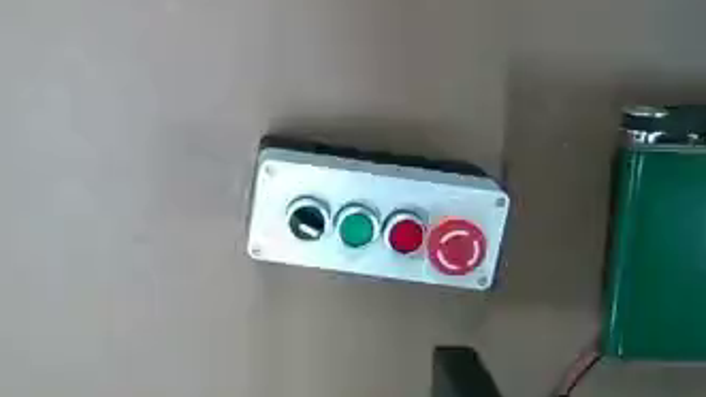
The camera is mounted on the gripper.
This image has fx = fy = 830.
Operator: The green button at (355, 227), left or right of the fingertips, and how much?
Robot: 3.1 in to the right.
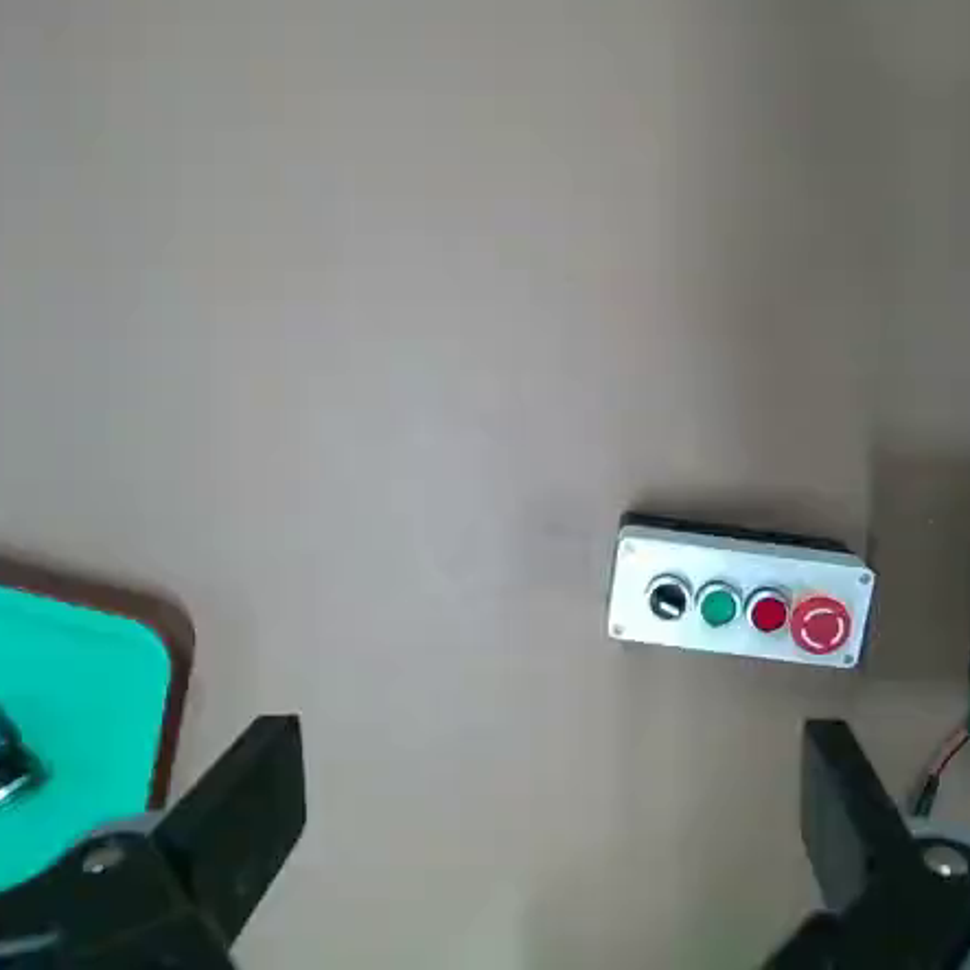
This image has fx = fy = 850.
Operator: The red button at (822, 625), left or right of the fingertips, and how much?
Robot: 5.6 in to the right.
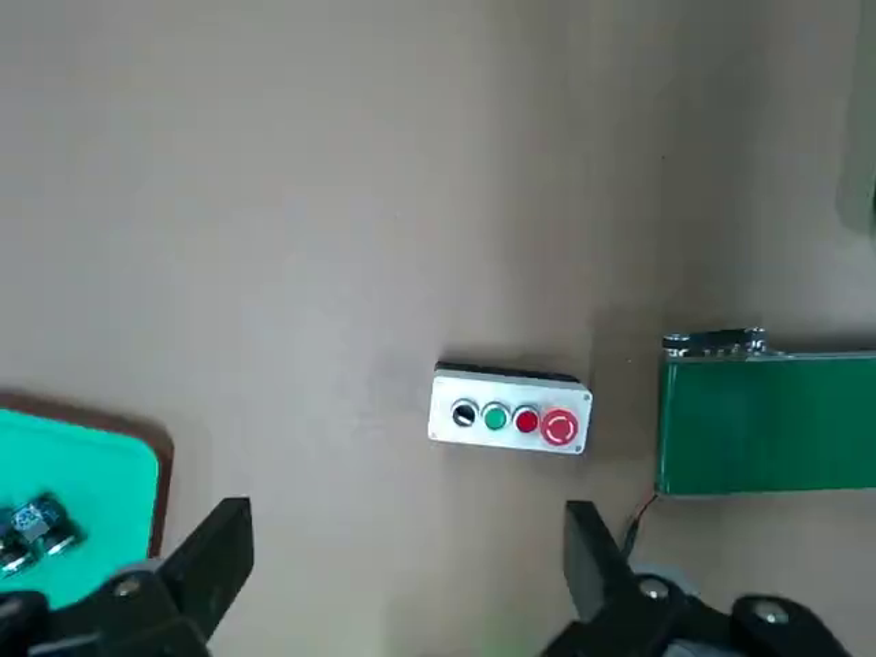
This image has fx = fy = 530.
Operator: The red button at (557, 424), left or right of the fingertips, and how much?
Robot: 4.9 in to the right.
